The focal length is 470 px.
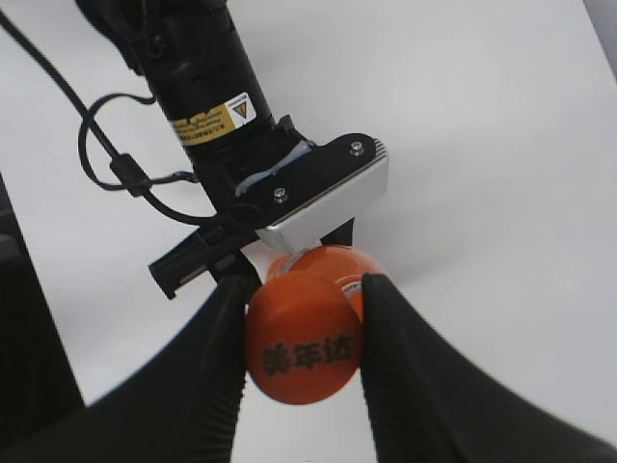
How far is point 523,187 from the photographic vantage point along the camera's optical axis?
1.478 ft

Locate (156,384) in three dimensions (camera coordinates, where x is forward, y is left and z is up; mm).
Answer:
(74, 24, -26)

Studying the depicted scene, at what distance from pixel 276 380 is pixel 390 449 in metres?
0.032

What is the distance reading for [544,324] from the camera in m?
0.435

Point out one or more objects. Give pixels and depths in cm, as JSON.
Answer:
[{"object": "cap", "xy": [304, 349], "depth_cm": 10.9}]

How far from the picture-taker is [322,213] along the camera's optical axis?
22.2cm

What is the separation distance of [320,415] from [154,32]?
0.321 metres

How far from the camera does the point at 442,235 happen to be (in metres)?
0.434

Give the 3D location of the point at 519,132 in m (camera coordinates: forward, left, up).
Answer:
(0.458, -0.201, 0.078)

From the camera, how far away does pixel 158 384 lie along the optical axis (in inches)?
2.90

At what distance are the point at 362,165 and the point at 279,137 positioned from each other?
2.16 inches

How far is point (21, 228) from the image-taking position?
1.273 ft

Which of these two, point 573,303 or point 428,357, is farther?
point 573,303

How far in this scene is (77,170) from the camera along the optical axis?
0.398 m

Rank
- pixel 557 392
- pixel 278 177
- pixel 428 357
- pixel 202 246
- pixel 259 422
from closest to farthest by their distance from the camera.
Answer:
pixel 428 357
pixel 278 177
pixel 202 246
pixel 259 422
pixel 557 392

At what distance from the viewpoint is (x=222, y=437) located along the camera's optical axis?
86 mm

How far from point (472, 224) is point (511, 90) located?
0.459 feet

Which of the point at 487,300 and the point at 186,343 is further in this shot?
the point at 487,300
